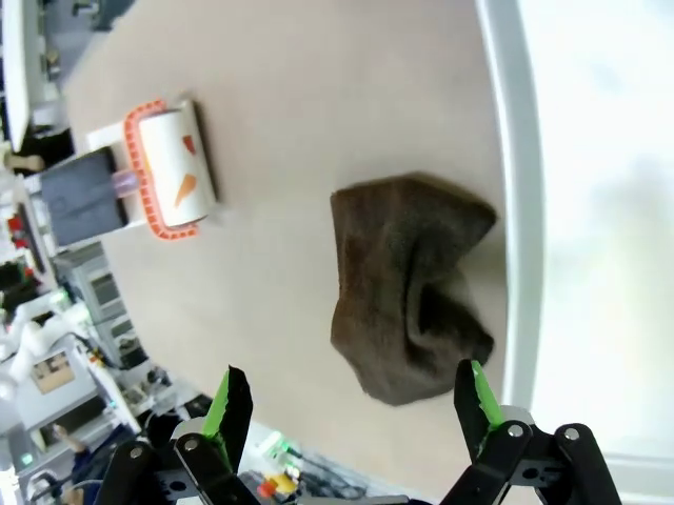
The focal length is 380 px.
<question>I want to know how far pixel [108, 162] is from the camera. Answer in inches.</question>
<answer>I'd say 12.4 in.</answer>
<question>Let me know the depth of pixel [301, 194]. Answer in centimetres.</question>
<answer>It's roughly 29.8 cm from the lens.</answer>
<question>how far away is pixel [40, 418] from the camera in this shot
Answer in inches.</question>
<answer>It's roughly 161.5 in from the lens.</answer>
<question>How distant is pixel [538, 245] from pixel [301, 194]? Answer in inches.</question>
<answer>Looks like 7.1 in.</answer>
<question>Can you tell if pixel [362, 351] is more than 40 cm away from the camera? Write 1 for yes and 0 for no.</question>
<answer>0</answer>
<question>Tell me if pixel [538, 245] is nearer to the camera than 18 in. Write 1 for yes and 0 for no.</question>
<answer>1</answer>
